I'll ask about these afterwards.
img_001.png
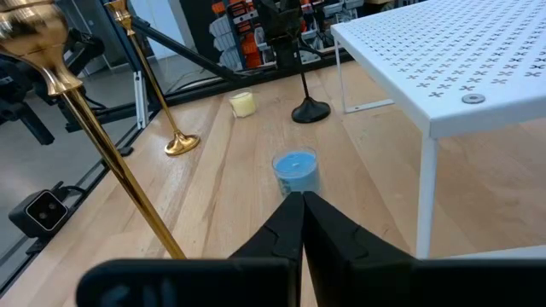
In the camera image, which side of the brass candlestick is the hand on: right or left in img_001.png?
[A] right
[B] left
A

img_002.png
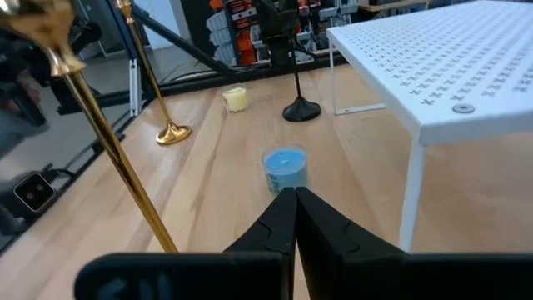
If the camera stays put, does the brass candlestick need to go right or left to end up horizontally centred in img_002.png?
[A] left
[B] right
B

